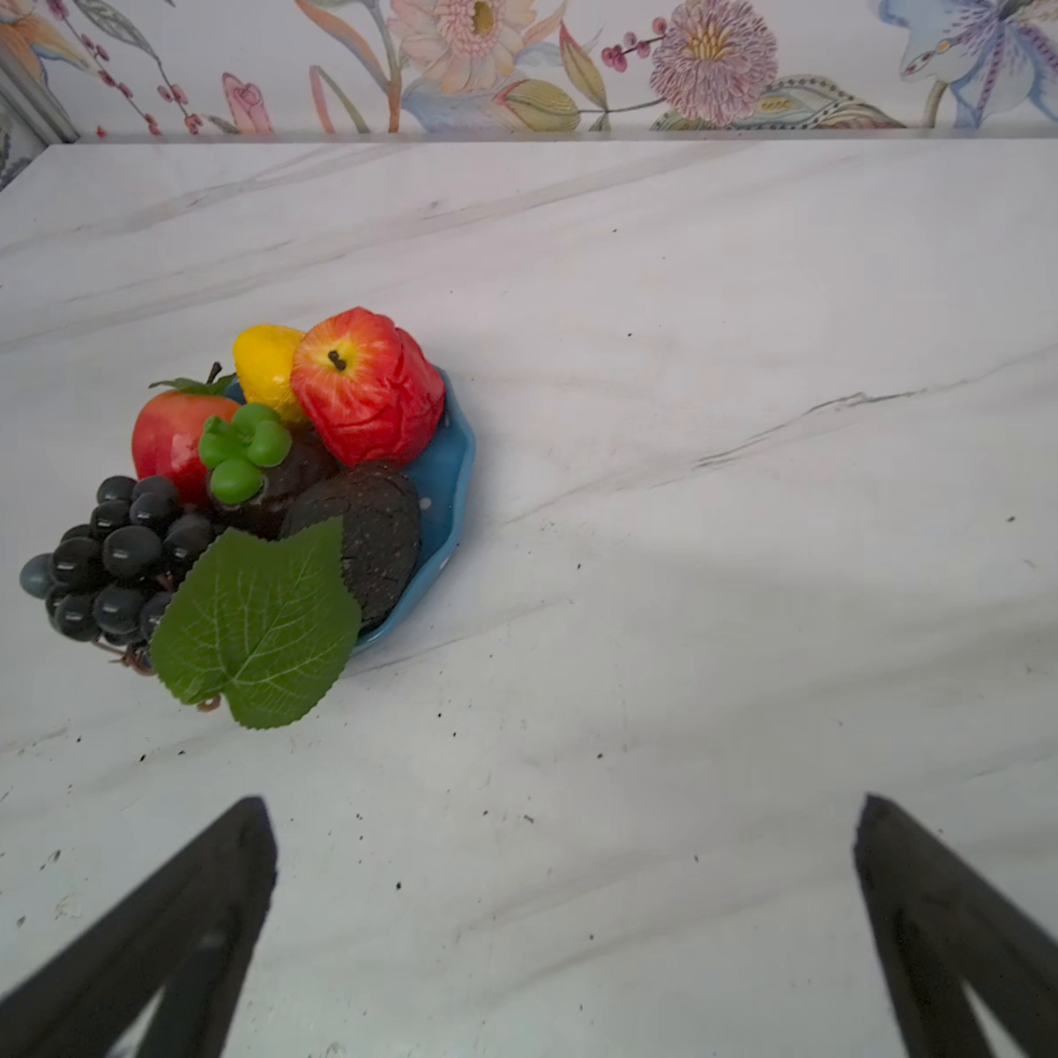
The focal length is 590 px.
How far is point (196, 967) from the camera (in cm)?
8.2
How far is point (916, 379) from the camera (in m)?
0.307
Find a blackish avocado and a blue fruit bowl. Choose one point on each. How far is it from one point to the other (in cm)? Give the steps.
Blackish avocado: pixel (367, 497), depth: about 25.5 cm
Blue fruit bowl: pixel (437, 472), depth: about 31.5 cm
Gap in the image plane: about 2.2 cm
Depth gap = 31.5 - 25.5 = 6.0 cm
Total distance = sqrt(gap in the image plane^2 + depth gap^2) = sqrt(2.2^2 + 6.0^2) = 6.4 cm
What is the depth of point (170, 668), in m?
0.195
